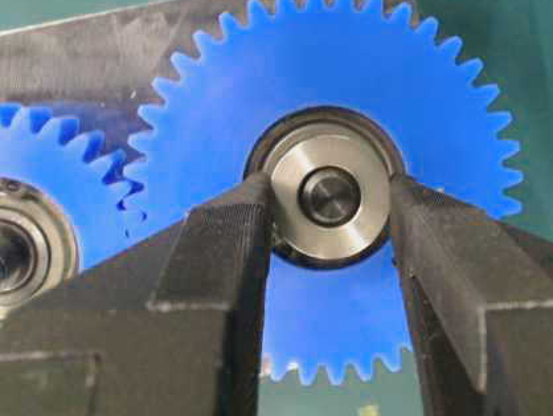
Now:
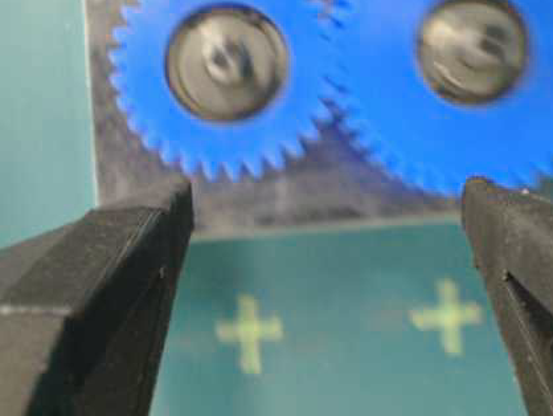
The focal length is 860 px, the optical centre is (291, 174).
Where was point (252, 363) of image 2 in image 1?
out of view
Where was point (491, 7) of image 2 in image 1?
[342, 131]
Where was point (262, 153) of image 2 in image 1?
hidden
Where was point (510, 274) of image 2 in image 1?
on the gripper
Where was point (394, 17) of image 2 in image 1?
[213, 166]
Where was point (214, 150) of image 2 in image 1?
hidden
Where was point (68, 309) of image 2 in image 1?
on the gripper
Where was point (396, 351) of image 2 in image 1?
out of view
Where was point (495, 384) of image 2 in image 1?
out of view
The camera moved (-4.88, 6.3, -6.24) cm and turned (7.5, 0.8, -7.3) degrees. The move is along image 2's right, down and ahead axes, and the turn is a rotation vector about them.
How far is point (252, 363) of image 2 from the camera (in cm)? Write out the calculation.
In image 1: out of view, so can't triangulate
Depth ≈ 29.9 cm
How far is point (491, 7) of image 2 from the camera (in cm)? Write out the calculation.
In image 1: (342, 131)
Lens distortion: small
With the camera's turn undone = (342, 131) rotated by (-7.5, -0.8, 7.3) degrees = (328, 250)
Disparity in y = 250 - 7 = 243 px
Pixels from centre = 250 - 174 = 76 px
Depth = (focal length × move down - pixels from centre × move ahead) / disparity = (860 × 6.3 - 76 × (-6.24)) / 243 = (5418 - (-474.24)) / 243 = 5892.24 / 243 = 24.2 cm
